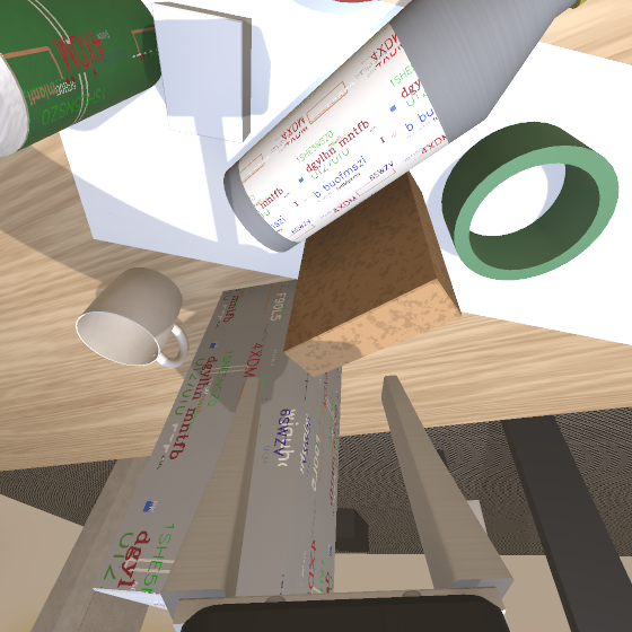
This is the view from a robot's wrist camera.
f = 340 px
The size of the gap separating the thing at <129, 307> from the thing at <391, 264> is 0.153 meters.
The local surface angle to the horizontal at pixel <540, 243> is 90°.
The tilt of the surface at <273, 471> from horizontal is 90°.
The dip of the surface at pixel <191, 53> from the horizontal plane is 0°.
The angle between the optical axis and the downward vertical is 44°.
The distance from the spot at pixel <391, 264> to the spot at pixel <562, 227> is 0.159 meters.
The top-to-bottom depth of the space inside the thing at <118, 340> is 0.066 meters.
